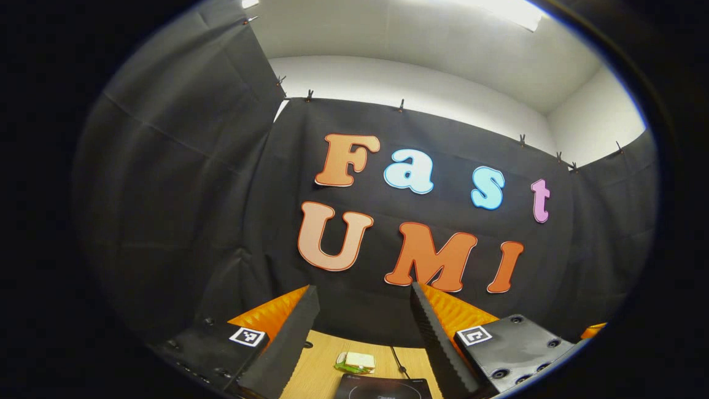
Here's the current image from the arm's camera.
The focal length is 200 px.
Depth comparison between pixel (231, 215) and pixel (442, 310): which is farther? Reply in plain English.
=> My answer is pixel (231, 215).
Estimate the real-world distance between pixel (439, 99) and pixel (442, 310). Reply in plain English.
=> Around 277.8 cm.
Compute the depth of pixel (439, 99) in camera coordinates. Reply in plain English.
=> It's 211.2 cm away.
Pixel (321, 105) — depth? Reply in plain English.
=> Estimated at 113.1 cm.
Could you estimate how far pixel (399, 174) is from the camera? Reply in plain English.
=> Looks like 90.2 cm.
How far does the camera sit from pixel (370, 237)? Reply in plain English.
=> It's roughly 81.8 cm from the lens.
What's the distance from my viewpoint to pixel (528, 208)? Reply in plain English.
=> Roughly 74.9 cm from the viewpoint.
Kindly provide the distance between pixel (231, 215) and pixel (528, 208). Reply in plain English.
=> It's about 148.5 cm.
